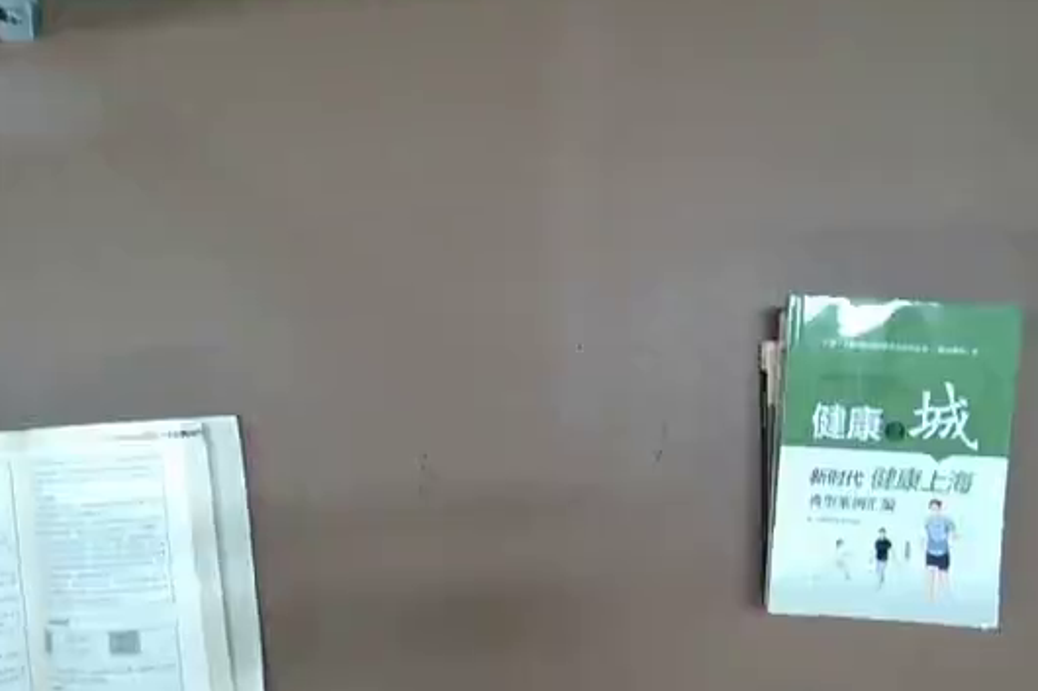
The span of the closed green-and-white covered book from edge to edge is 0.180 m.
